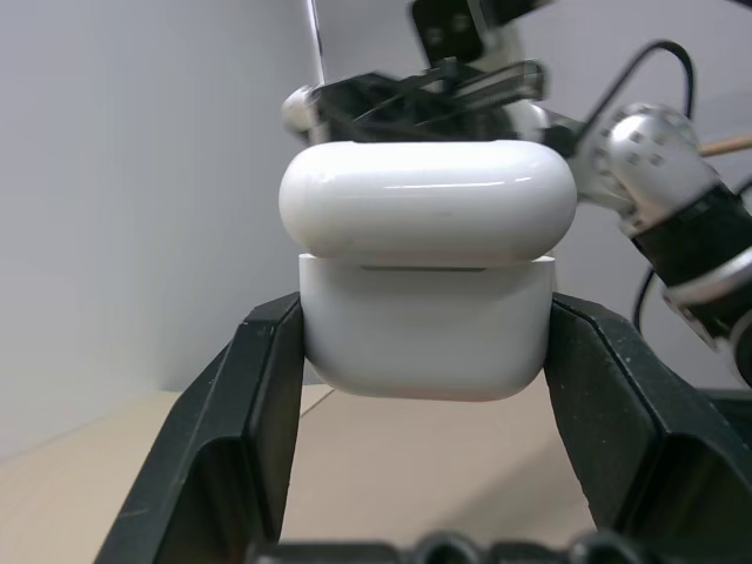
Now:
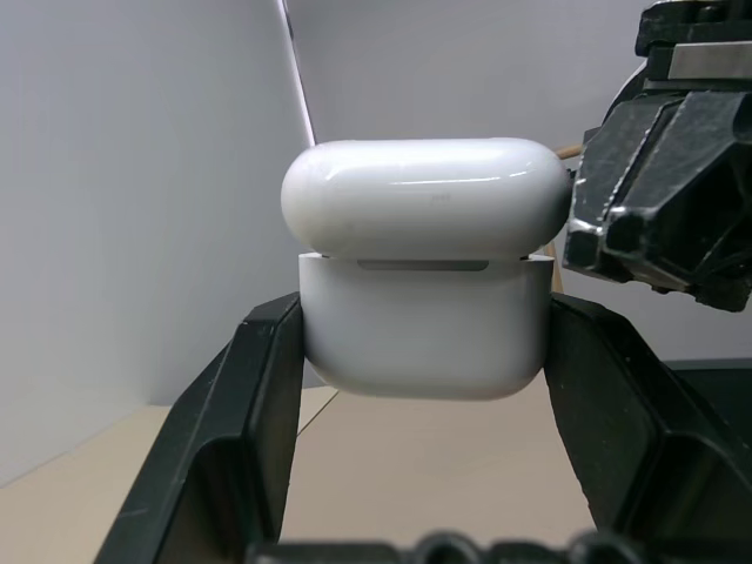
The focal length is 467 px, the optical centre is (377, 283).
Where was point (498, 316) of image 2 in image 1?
moved
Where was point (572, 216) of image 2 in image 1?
on the gripper
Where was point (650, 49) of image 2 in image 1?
moved
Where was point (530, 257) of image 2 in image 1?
on the gripper
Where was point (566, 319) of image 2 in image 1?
on the gripper
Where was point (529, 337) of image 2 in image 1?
on the gripper
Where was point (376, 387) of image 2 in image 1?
on the gripper
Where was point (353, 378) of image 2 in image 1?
on the gripper
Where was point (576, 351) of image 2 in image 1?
on the gripper
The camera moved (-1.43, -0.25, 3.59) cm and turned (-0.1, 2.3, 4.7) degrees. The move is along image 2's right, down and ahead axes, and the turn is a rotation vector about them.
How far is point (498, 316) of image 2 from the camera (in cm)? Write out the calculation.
In image 1: it moved, so can't triangulate
Estimated depth ≈ 8.2 cm
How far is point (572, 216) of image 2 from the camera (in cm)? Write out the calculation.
In image 1: it moves with the camera, so can't triangulate
Estimated depth ≈ 7.0 cm
